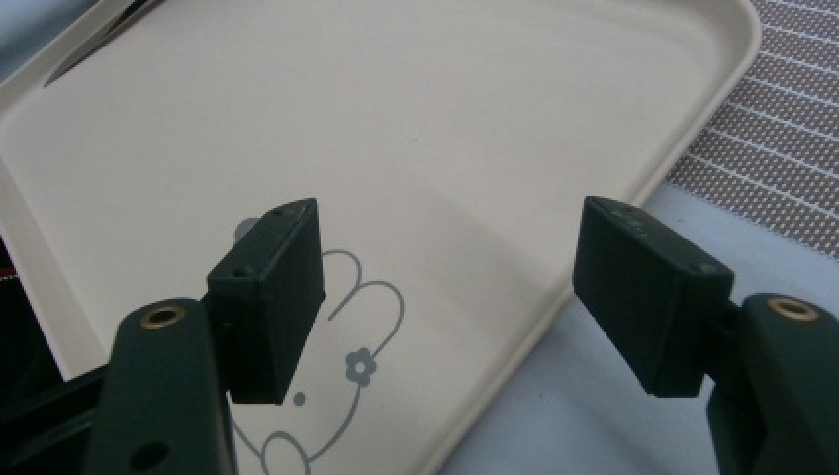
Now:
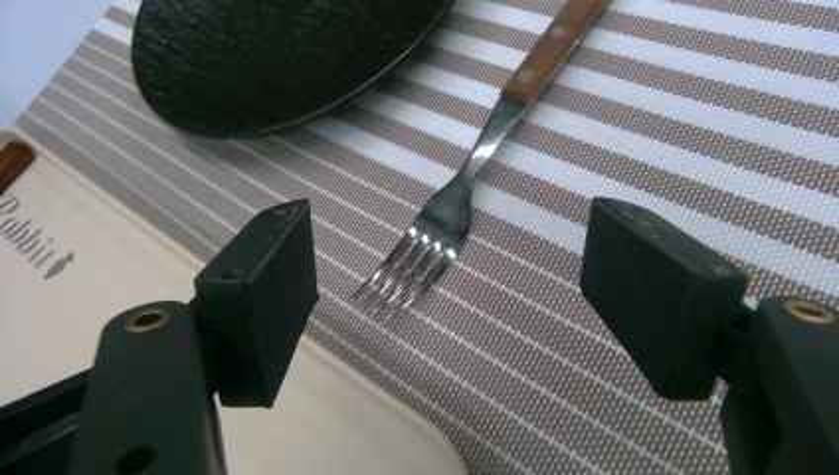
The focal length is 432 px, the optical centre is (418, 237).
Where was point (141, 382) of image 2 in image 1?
on the gripper
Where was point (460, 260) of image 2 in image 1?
out of view
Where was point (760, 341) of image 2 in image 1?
on the gripper
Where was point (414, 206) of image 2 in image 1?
out of view
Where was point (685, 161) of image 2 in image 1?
out of view
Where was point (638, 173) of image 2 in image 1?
out of view
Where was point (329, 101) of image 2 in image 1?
out of view
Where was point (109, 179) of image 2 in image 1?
out of view
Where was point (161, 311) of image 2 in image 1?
on the gripper
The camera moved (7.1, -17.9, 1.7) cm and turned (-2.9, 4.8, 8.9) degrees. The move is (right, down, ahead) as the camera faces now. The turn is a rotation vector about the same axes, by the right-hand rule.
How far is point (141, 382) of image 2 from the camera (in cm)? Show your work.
Same point in image 1: it moves with the camera, so can't triangulate
Depth by eye ~ 5.7 cm
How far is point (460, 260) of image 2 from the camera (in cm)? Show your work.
Same point in image 1: out of view, so can't triangulate
Depth by eye ~ 17.4 cm
